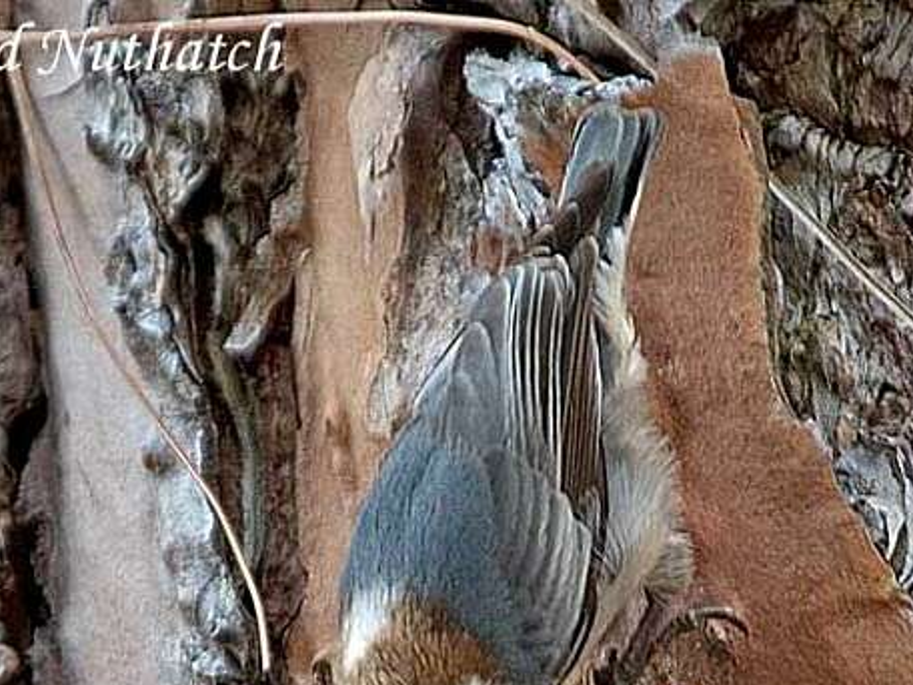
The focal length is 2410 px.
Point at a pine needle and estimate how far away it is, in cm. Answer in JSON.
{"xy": [121, 361], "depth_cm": 29.9}
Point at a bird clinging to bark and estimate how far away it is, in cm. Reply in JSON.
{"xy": [509, 517], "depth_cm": 28.4}
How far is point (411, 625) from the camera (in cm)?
28.0
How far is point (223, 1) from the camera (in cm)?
29.6
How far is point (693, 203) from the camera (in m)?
0.276
